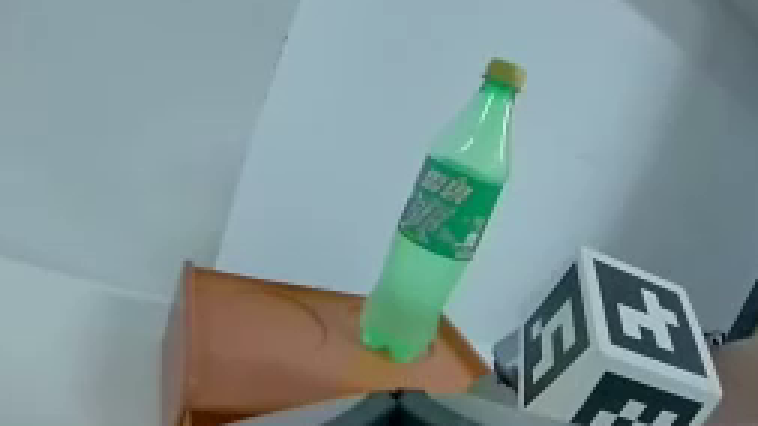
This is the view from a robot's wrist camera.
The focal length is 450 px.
Q1. For my lab report, what is the width of the green bottle at (459, 184)?
A: 0.026 m
B: 0.123 m
C: 0.057 m
D: 0.266 m
A1. C

Q2. Find the depth of the green bottle at (459, 184).
A: 0.109 m
B: 0.305 m
C: 0.182 m
D: 0.065 m
A2. B

Q3. How long does the green bottle at (459, 184) measure from end to end?
A: 0.235 m
B: 0.512 m
C: 0.049 m
D: 0.108 m
A3. A

